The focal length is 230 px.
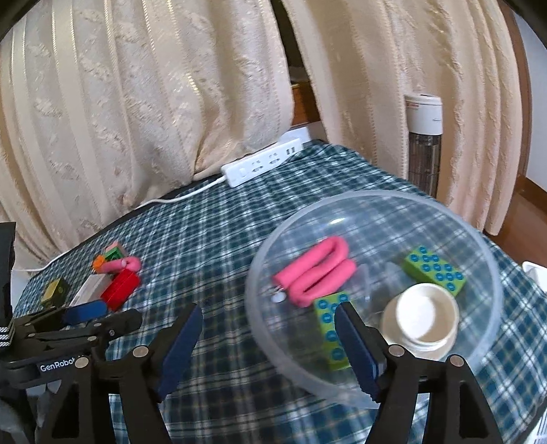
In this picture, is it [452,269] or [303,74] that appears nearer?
[452,269]

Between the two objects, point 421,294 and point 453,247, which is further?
point 453,247

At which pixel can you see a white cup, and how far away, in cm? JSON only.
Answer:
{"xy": [420, 317], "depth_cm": 12.4}

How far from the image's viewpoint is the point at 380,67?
0.36 metres

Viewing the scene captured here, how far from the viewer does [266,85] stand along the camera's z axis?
14.37 inches

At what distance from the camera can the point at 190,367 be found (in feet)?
0.52

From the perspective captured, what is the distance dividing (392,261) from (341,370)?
11.9 centimetres

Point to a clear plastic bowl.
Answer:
(374, 200)

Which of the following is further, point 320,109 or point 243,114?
point 320,109

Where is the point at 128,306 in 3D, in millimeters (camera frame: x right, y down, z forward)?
(-194, 108, 241)

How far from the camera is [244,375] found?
147 mm

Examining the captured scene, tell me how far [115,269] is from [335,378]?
34.2 centimetres

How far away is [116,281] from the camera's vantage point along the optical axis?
0.863ft

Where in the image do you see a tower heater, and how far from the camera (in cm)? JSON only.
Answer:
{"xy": [425, 141], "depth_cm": 46.4}

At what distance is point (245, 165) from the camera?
44.7 cm

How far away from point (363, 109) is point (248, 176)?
1.057 ft

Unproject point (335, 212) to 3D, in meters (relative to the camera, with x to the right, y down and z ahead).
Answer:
(0.073, -0.012, 0.259)

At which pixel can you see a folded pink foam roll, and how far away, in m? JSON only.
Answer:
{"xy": [316, 274], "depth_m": 0.197}

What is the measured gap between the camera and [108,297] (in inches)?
9.25

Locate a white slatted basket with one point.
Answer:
(545, 279)

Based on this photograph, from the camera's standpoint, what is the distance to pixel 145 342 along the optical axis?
191 mm

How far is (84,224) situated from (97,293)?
39.1cm
